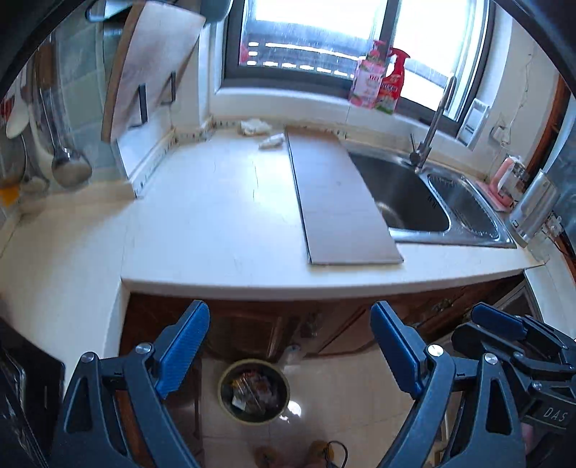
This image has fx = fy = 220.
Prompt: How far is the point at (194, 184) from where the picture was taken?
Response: Roughly 41.3 centimetres.

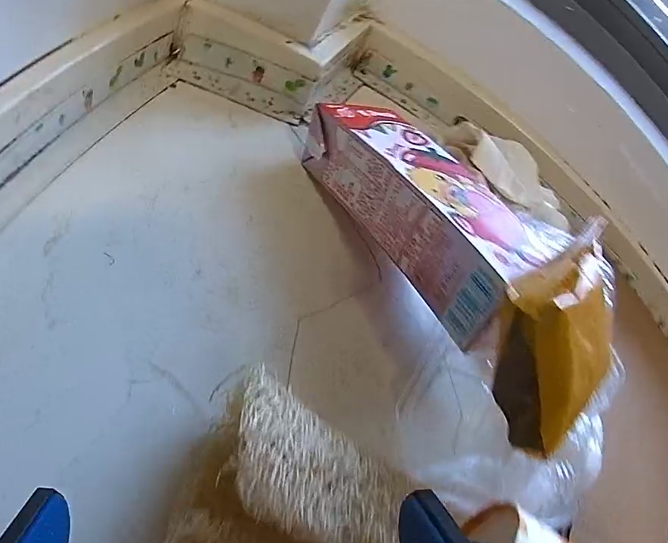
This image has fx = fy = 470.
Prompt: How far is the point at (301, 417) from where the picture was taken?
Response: Roughly 13.7 centimetres.

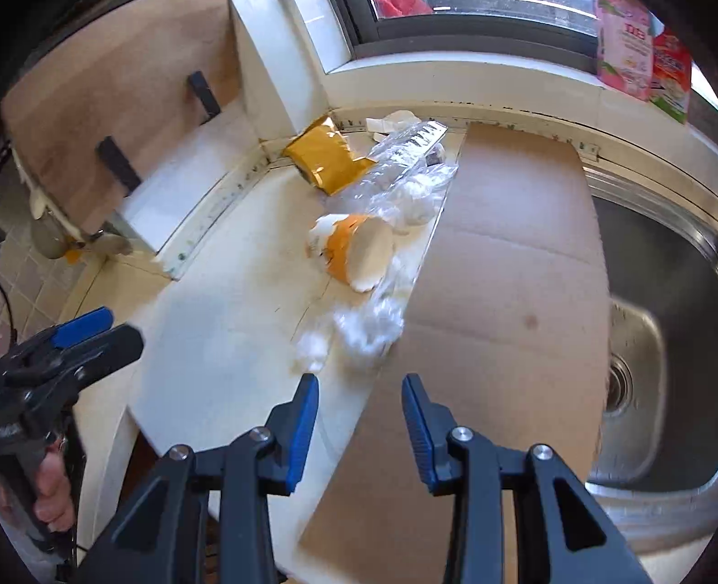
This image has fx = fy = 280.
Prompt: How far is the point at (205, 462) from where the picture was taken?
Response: Roughly 6.4 centimetres.

